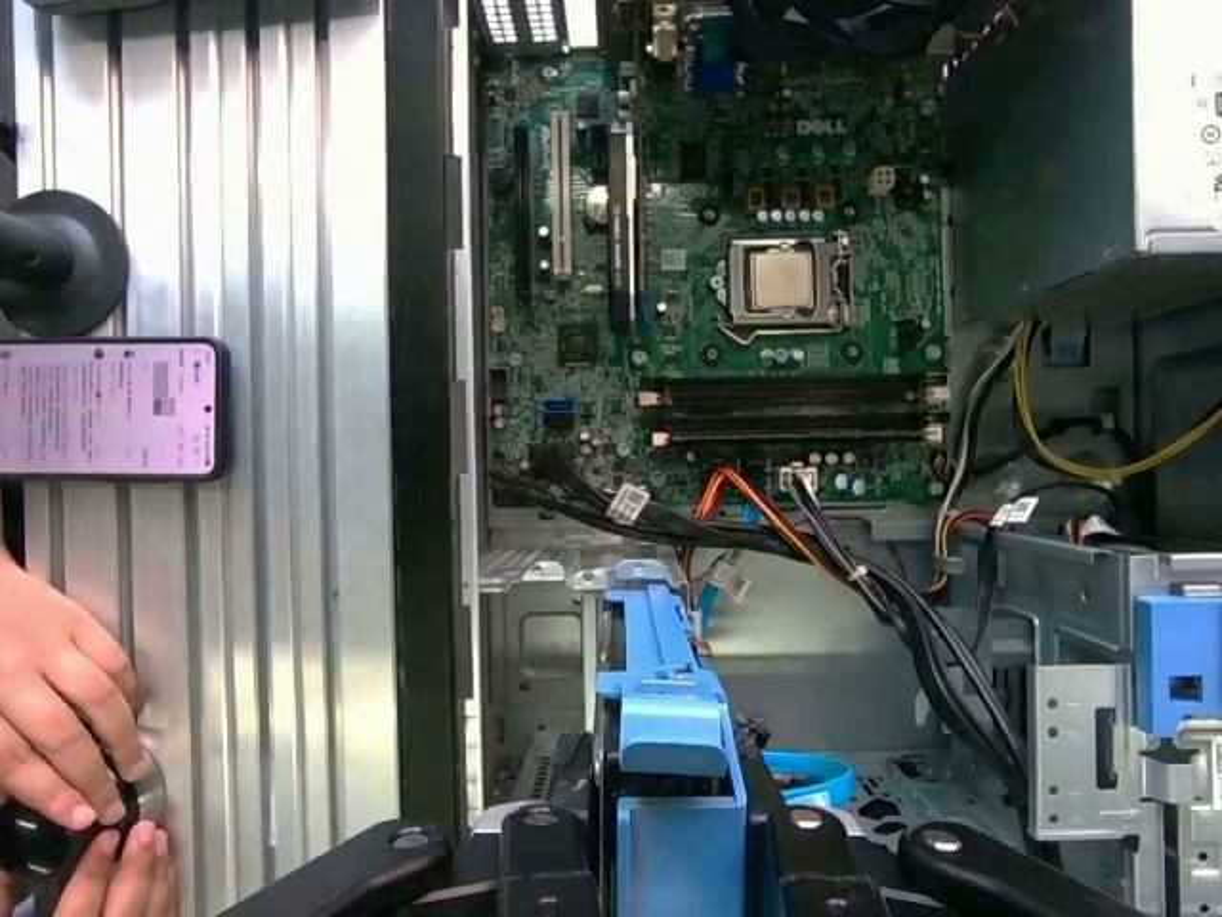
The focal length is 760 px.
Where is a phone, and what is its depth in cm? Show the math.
Pixel: (96, 409)
Edge pixels: (114, 339), (114, 480)
Size in pixels = 480 - 339 = 141 px
True size ~ 7.8 cm
Distance from the camera = focal length * true size / size in pixels = 760 * 7.8 / 141 = 42.0 cm
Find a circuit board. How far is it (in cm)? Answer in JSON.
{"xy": [816, 161], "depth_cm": 40.1}
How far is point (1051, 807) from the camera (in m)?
0.258
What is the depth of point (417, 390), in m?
0.249
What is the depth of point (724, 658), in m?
0.422
